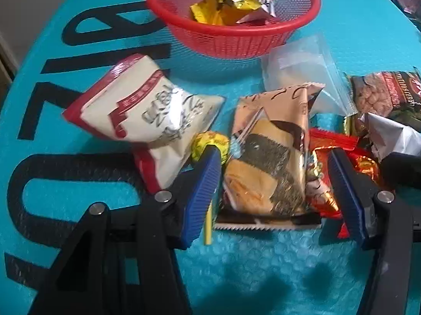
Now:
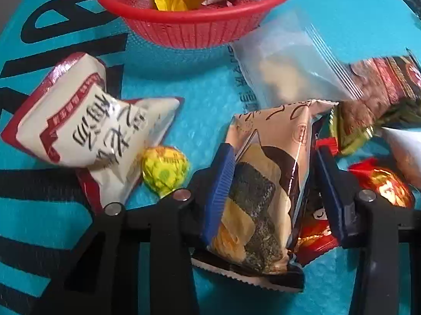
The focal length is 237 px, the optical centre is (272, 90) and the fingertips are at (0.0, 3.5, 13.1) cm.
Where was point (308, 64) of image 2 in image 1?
[327, 74]
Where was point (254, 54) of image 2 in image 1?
[283, 65]
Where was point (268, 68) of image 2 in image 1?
[291, 78]
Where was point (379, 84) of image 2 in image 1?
[385, 91]
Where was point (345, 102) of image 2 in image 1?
[357, 105]
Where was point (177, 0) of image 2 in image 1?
[217, 17]
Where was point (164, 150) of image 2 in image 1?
[215, 134]
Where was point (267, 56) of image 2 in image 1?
[294, 67]
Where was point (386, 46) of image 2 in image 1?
[395, 62]
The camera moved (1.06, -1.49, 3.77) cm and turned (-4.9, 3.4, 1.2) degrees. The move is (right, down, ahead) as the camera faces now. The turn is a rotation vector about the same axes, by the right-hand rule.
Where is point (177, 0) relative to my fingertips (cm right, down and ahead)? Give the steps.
In image 1: (217, 17)
Lens distortion: too large to triangulate
Depth: about 18.2 cm
Right of the camera: about -8.2 cm
Down from the camera: about -7.8 cm
Offset = (right, down, depth) - fingertips = (-8.2, -7.8, 18.2) - (0.0, 3.5, 13.1) = (-8.2, -11.3, 5.1) cm
Between the fingers? no
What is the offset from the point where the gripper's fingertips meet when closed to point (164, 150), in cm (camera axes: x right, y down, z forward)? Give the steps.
In image 1: (215, 134)
Lens distortion: too large to triangulate
Depth: about 11.4 cm
Right of the camera: about -5.7 cm
Down from the camera: about 3.2 cm
Offset = (right, down, depth) - fingertips = (-5.7, 3.2, 11.4) - (0.0, 3.5, 13.1) = (-5.7, -0.3, -1.7) cm
Between the fingers? no
